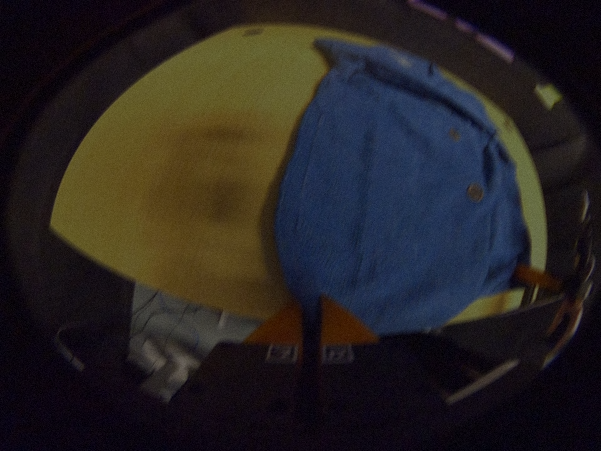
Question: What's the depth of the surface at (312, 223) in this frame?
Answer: 159 mm

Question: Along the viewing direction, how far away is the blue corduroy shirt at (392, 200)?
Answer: 174 mm

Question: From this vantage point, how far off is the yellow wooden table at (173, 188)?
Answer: 165 mm

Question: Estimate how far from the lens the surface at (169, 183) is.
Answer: 165 mm

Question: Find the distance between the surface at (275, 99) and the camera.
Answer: 199 mm

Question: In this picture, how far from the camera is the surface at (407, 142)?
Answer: 194 mm

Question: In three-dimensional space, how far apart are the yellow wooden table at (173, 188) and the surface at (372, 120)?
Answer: 237 mm

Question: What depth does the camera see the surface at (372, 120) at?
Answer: 201 mm

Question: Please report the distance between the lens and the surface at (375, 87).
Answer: 212 mm

